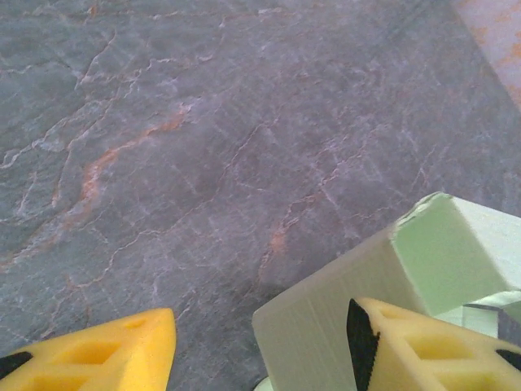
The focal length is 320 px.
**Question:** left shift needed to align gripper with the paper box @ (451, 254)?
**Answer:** no

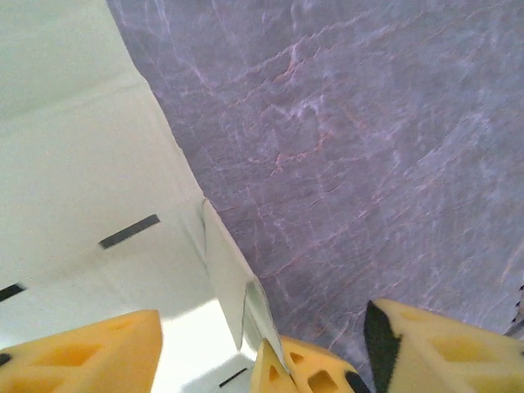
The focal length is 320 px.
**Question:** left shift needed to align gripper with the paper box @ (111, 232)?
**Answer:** yes

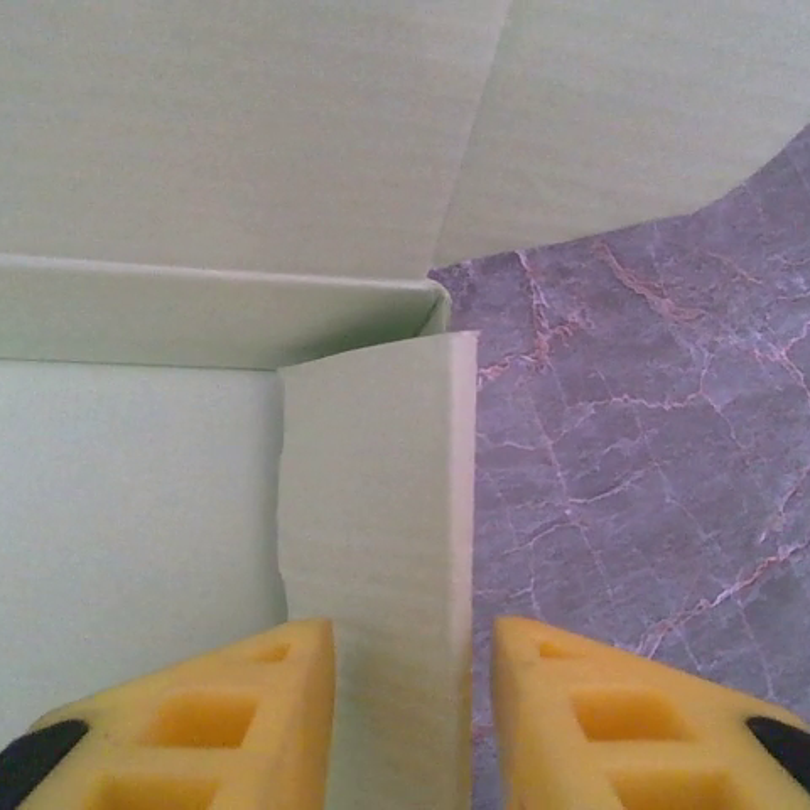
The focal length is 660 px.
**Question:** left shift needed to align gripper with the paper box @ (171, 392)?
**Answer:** yes

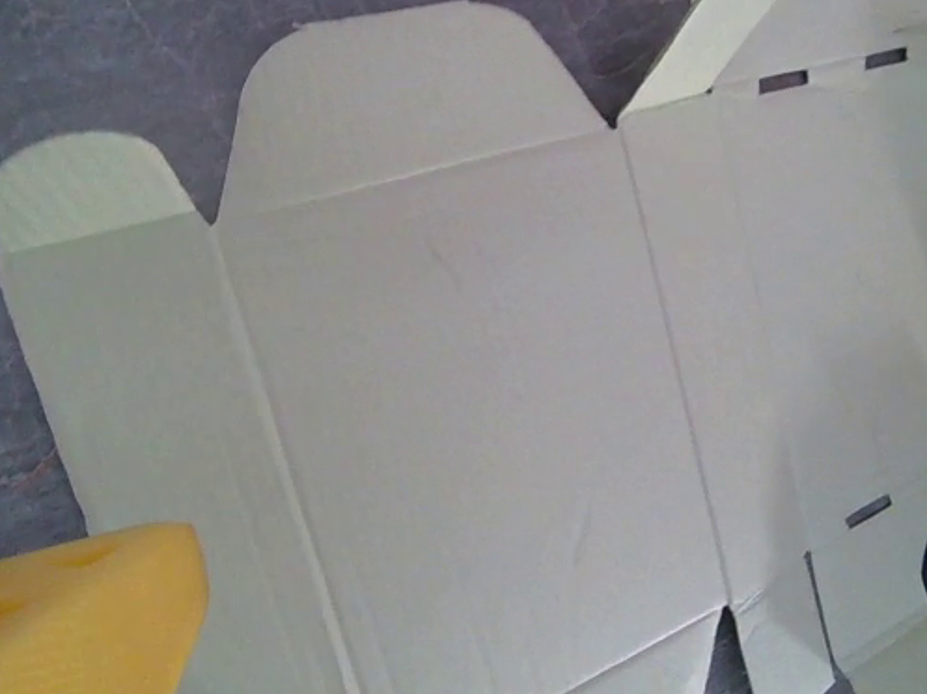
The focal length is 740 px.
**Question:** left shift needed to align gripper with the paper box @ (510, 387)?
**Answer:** yes

